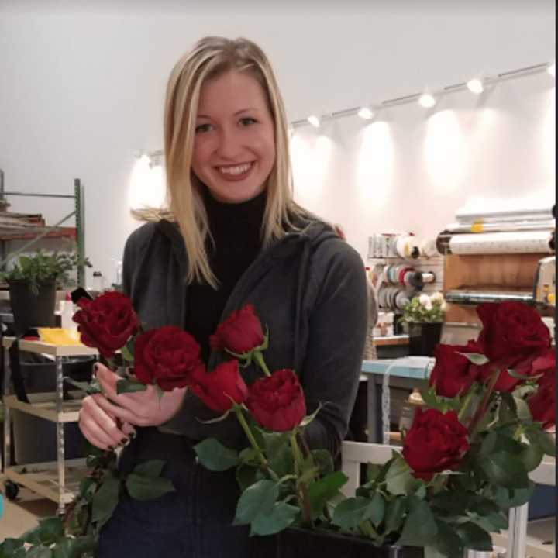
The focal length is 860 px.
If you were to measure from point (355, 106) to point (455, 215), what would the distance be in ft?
4.48

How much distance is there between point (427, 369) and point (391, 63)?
5767 mm

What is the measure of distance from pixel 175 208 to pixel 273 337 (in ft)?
0.69

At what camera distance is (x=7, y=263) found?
8656 millimetres

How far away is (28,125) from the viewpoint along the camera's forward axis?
9.95m

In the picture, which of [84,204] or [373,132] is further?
[84,204]

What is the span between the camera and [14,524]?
434cm

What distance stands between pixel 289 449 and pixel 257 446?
0.09ft

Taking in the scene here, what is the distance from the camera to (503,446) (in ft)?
2.24

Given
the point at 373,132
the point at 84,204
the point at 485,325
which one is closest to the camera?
the point at 485,325

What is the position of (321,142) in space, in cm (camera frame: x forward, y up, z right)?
(700, 111, 34)

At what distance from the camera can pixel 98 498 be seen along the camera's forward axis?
0.93 metres

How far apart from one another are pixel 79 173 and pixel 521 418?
29.7 feet

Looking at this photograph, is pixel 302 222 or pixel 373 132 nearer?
pixel 302 222

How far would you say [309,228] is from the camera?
1074mm

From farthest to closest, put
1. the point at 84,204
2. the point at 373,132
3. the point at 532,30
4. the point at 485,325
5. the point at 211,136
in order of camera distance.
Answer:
the point at 84,204, the point at 373,132, the point at 532,30, the point at 211,136, the point at 485,325

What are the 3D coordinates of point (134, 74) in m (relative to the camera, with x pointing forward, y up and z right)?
(8.98, 2.12, -1.50)

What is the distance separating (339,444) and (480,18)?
5.34 m

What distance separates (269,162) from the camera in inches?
41.7

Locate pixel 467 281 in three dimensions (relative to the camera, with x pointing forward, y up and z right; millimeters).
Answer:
(5730, -18, 1251)

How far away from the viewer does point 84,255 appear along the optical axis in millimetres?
8758

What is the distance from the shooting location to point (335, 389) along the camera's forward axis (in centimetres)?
100

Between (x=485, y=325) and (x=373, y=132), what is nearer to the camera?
(x=485, y=325)
